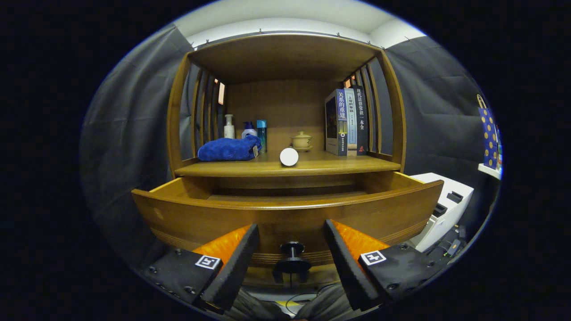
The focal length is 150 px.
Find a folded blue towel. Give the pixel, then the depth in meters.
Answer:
[229, 149], 0.398 meters

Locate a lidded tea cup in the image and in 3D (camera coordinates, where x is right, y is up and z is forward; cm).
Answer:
(301, 141), at (4.9, 10.9, 55.1)

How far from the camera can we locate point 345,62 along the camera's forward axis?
365mm

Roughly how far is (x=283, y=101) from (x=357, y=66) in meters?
0.382

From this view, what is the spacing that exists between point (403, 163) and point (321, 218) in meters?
0.276

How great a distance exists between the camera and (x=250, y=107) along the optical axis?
2.027 feet

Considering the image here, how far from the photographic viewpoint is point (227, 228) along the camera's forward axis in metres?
0.154

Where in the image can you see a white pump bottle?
(229, 127)

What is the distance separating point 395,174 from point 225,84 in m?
0.790

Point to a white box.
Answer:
(445, 207)

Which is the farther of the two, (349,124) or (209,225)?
(349,124)

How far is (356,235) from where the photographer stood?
4.08 inches

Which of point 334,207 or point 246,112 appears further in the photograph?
point 246,112

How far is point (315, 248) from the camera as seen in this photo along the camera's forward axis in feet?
0.523

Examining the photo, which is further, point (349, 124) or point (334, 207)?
point (349, 124)

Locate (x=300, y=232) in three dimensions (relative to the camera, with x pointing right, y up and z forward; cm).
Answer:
(1.4, -8.9, 15.4)

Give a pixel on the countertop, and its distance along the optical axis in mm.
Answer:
(285, 168), 304 mm

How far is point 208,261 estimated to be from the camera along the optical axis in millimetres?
62

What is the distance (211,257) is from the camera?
67 mm

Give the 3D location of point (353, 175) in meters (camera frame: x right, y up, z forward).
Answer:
(0.235, -0.040, 0.498)

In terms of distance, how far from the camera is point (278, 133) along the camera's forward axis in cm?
64.8

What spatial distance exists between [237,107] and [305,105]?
0.323 m

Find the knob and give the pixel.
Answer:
(292, 256)
